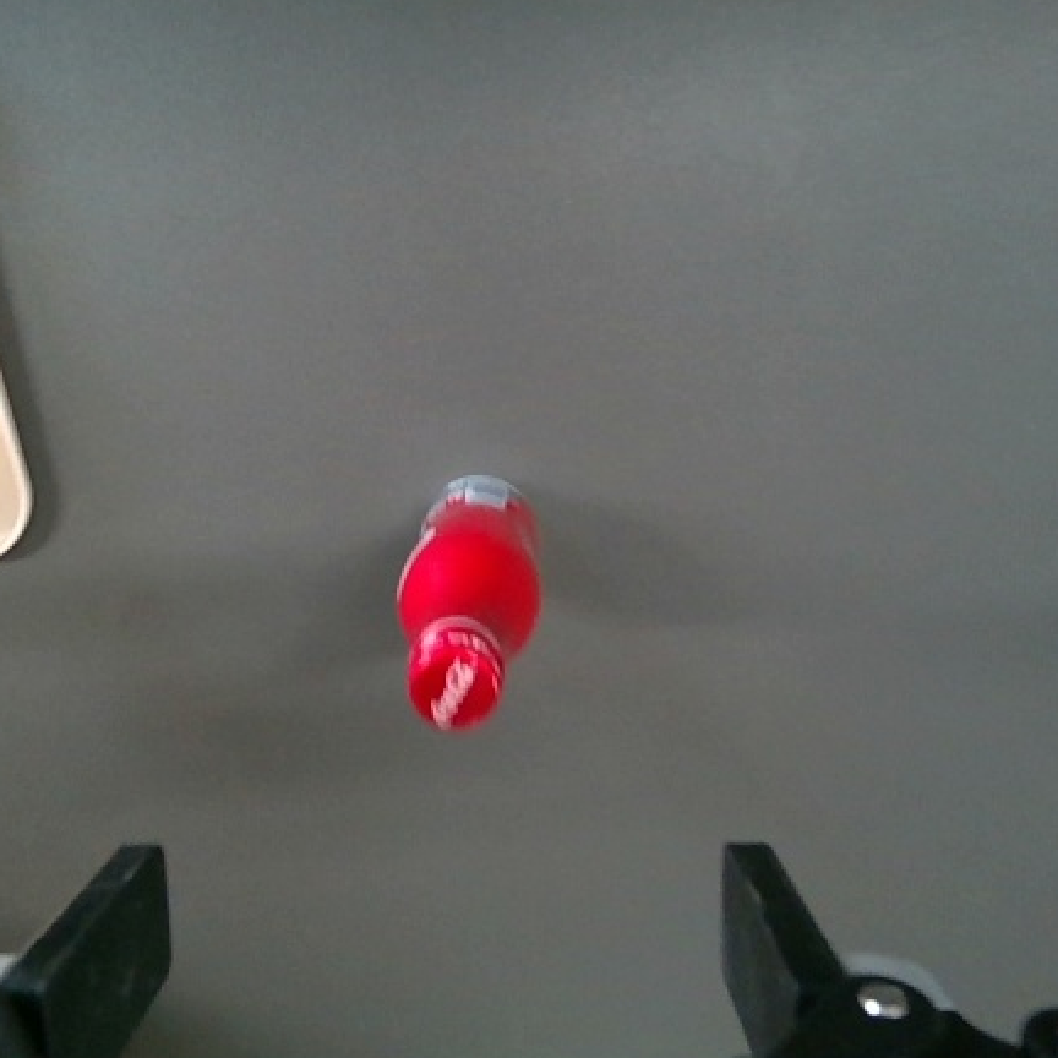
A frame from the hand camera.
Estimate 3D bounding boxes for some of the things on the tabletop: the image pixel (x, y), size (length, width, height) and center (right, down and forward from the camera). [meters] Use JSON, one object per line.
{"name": "red bottle", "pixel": [468, 596], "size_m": [0.043, 0.042, 0.173], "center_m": [-0.020, 0.012, 0.342]}

